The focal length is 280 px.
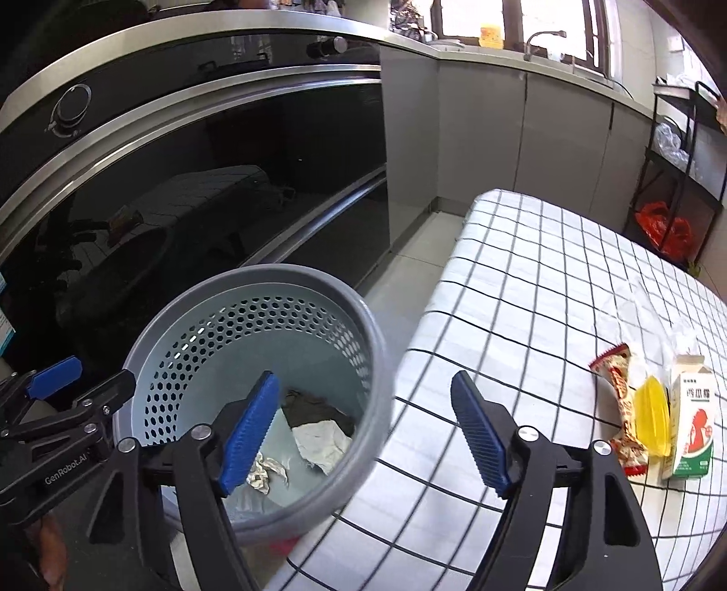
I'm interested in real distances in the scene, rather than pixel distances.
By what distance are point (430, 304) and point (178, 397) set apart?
0.307 meters

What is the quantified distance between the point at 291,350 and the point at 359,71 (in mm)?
605

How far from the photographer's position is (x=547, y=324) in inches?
9.18

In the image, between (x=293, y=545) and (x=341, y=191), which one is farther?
(x=341, y=191)

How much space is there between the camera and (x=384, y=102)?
1.922ft

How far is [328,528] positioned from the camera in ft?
0.440

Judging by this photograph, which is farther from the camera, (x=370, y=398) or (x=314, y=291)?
(x=314, y=291)

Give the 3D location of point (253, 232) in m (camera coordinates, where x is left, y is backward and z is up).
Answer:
(0.184, -0.423, 0.129)

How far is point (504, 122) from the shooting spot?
0.810 m

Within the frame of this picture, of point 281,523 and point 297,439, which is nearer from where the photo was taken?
point 281,523

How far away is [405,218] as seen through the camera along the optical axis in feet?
3.209

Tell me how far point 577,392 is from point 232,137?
0.505 metres

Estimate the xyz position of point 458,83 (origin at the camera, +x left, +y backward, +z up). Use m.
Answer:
(-0.367, -0.783, 0.891)

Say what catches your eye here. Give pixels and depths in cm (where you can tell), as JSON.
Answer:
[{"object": "tabletop", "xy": [522, 282], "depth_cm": 27.6}, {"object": "yellow lid", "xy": [652, 416]}, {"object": "carton", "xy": [693, 428]}, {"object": "white tissue", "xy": [320, 438], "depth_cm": 35.2}, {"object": "snack wrapper", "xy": [620, 400]}]

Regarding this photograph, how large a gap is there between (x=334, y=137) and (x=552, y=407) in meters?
0.582

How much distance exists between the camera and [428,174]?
103.4 centimetres

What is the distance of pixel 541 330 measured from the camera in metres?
0.229

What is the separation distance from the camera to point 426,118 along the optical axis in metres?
0.836
